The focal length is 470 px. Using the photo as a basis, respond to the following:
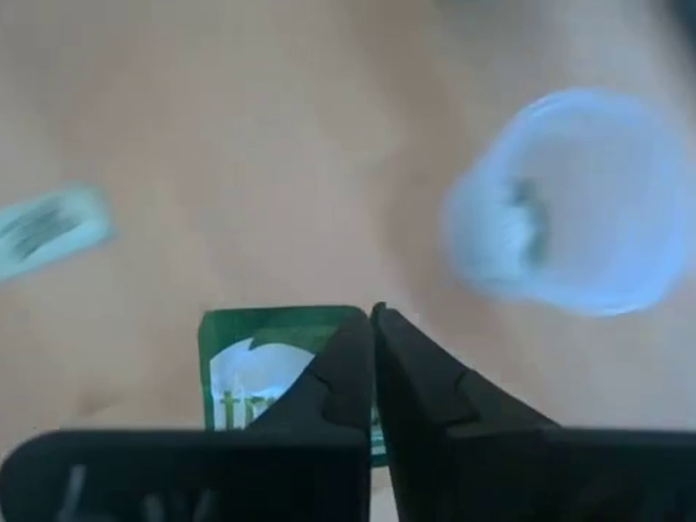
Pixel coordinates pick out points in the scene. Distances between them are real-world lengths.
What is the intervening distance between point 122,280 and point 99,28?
14.4 centimetres

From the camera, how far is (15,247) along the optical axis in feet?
0.750

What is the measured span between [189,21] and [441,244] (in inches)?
7.93

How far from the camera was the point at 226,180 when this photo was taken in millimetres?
264

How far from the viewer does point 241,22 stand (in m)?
0.278

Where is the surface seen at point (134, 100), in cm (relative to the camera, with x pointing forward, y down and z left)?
(25.5, -9.0, 12.0)

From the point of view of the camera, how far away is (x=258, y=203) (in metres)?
0.268

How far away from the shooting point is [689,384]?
1.109 feet

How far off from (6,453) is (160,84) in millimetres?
209

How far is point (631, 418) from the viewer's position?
1.057 feet

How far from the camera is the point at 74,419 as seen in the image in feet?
0.749

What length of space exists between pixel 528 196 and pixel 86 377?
283 millimetres

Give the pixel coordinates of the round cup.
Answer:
(576, 203)

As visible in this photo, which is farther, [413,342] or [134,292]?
[134,292]

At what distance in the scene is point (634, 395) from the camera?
325 millimetres

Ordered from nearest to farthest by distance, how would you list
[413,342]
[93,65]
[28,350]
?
[413,342] < [28,350] < [93,65]

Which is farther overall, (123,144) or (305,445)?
(123,144)

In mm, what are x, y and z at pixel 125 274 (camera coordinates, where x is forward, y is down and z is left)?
(243, 7, 119)

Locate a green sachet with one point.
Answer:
(260,369)
